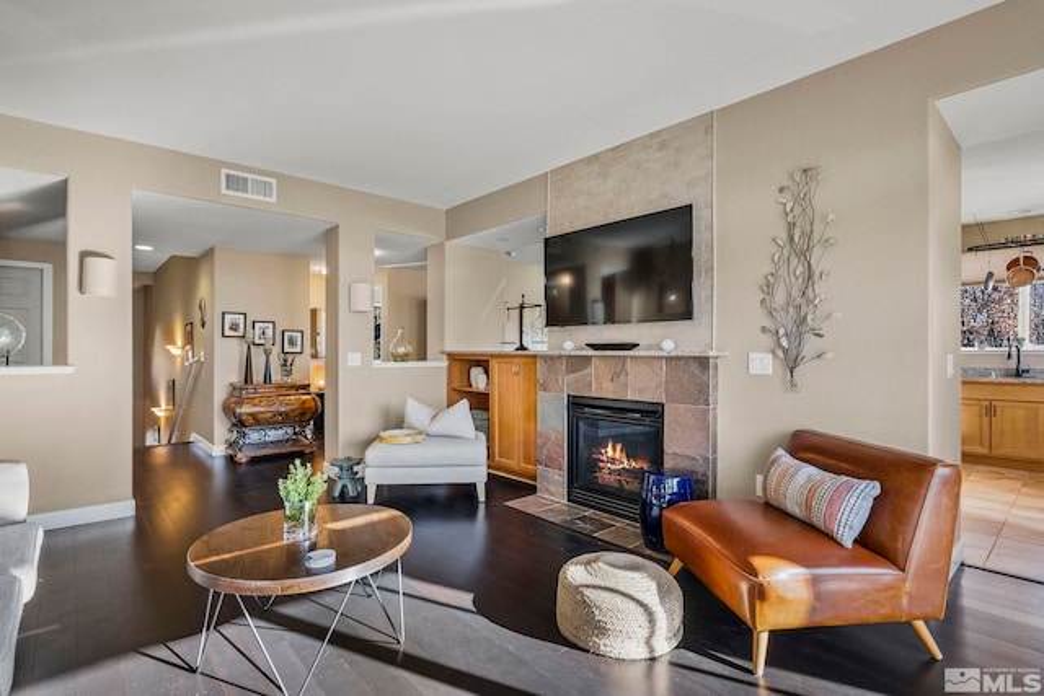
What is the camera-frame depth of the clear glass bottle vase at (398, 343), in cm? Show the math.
Edges: (400, 327), (400, 362)
True size across the line of sight ≈ 36.6 cm
Size in the image = 362 - 327 = 35 px
Focal length ≈ 510 px
Depth = focal length × true size / size in the image = 510 × 36.6 / 35 = 533.3 cm
